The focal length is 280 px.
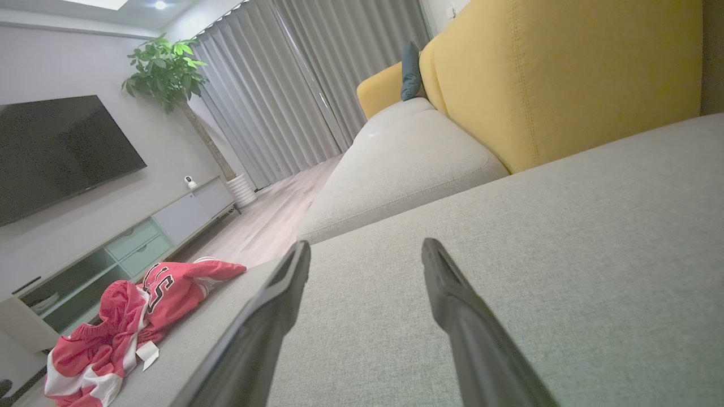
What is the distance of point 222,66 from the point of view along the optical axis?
11.768 ft

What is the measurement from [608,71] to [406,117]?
3.760 ft

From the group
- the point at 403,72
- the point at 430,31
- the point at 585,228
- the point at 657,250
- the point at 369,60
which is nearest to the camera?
the point at 657,250

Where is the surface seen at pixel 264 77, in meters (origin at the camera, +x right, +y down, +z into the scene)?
(-1.275, -1.939, 3.601)

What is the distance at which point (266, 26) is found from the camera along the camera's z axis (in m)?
3.33

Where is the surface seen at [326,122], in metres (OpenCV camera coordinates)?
(-0.485, -1.416, 3.791)

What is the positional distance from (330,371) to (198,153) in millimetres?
3909

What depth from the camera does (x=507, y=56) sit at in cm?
47.7

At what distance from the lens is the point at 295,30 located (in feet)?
10.92

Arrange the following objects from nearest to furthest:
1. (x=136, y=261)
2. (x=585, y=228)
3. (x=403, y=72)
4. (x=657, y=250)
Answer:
(x=657, y=250) → (x=585, y=228) → (x=136, y=261) → (x=403, y=72)

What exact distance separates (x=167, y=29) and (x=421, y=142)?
4203mm

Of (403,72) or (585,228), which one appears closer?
(585,228)

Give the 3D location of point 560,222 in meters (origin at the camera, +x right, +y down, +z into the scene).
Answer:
(0.199, -0.004, 0.276)

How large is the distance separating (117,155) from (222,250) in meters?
1.34

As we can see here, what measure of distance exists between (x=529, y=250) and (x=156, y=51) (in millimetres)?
3752

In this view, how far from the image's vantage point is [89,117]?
2274 mm

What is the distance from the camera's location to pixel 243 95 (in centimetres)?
372.6

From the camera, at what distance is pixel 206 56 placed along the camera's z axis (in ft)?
11.65

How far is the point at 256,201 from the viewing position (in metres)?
3.52

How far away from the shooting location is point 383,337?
0.25 m

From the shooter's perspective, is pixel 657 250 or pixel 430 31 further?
pixel 430 31

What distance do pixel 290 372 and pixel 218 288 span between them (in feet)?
1.24

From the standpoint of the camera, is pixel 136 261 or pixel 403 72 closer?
pixel 136 261
